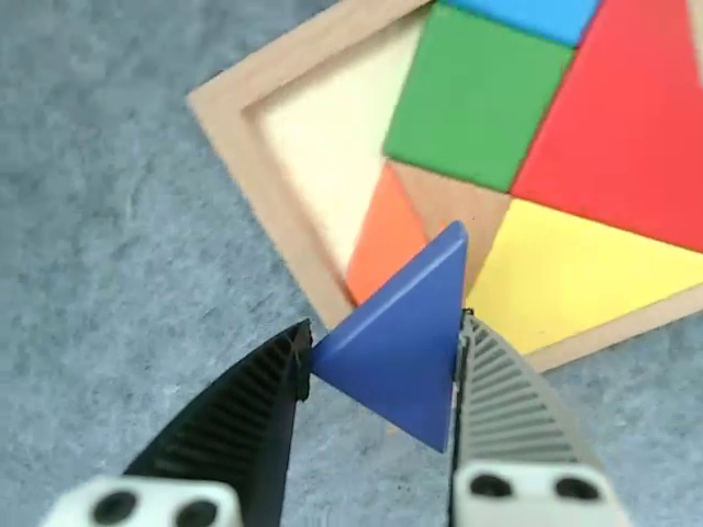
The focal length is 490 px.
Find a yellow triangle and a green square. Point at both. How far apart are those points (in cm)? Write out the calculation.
Yellow triangle: at (583, 276), depth ~ 14.0 cm
Green square: at (478, 93), depth ~ 12.0 cm
Offset across the image ~ 5.7 cm
Depth offset = 14.0 - 12.0 = 2.0 cm
Total distance = sqrt(offset across the image**2 + depth offset**2) = sqrt(5.7**2 + 2.0**2) = 6.0 cm
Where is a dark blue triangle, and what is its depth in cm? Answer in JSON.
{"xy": [401, 342], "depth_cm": 12.4}
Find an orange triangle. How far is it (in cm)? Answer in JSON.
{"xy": [386, 237], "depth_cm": 13.9}
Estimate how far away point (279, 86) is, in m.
0.12
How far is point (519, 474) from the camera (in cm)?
7.6
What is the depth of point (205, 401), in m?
0.10
